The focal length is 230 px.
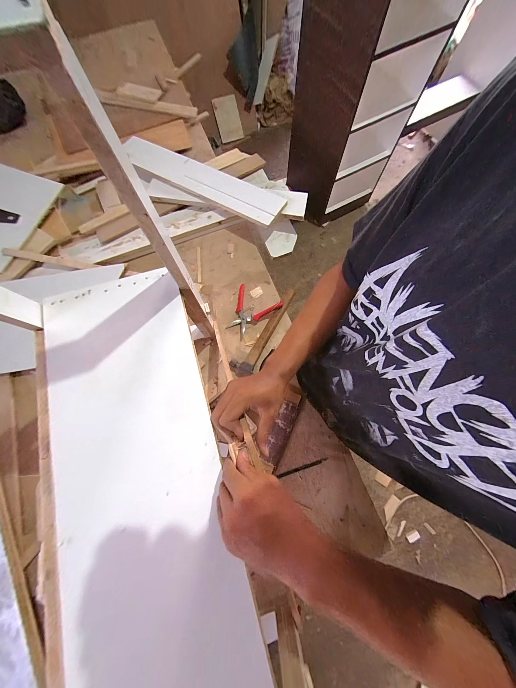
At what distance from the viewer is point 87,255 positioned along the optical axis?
2.463ft

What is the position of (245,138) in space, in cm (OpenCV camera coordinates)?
(-9.7, -158.4, 173.9)

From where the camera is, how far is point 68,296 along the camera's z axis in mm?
404

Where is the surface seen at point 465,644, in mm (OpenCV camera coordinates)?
(187, 270, 203)

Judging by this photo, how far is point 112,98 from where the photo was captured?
813 millimetres

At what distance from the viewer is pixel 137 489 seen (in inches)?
12.68

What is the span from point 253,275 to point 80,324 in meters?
0.501

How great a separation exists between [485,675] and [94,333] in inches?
23.21

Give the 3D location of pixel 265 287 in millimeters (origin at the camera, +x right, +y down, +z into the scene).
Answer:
(23, -184, 738)

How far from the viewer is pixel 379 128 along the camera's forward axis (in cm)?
109.3

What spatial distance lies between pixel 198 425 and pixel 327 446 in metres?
0.412

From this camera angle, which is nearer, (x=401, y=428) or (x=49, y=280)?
(x=401, y=428)

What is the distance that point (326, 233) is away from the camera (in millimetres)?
1538

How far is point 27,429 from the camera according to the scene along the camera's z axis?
24.25 inches

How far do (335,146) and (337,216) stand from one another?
0.491m

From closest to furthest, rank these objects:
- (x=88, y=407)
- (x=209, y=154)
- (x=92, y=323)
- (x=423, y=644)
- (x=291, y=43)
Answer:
1. (x=423, y=644)
2. (x=88, y=407)
3. (x=92, y=323)
4. (x=209, y=154)
5. (x=291, y=43)

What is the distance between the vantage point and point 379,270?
0.260 metres

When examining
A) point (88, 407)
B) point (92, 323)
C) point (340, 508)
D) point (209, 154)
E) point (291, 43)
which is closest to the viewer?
point (88, 407)

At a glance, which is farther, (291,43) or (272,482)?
(291,43)

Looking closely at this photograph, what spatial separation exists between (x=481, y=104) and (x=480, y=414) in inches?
9.62

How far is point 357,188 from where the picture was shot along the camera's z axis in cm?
140.9

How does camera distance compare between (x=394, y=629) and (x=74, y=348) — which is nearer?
(x=394, y=629)

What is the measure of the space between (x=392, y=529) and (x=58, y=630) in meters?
1.339
